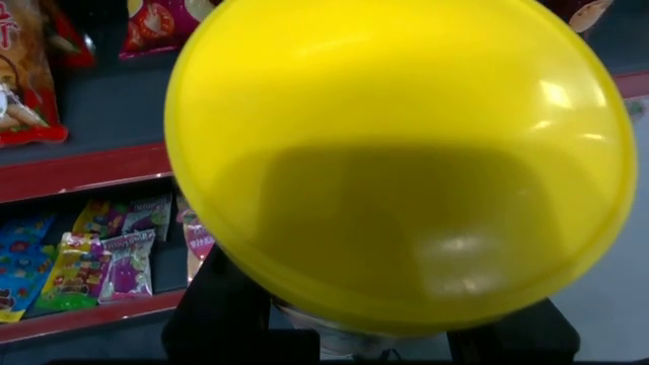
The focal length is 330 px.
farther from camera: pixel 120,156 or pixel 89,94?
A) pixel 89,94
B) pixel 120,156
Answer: A
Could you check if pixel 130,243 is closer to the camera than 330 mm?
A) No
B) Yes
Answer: A
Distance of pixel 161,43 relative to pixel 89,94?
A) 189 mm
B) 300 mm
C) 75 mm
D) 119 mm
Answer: D
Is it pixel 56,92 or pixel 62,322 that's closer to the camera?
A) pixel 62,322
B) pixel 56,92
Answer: B
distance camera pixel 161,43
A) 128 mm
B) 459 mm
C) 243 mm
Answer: B
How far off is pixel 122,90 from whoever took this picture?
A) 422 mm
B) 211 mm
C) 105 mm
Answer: A
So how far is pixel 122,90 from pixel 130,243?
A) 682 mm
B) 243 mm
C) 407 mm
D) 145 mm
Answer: C
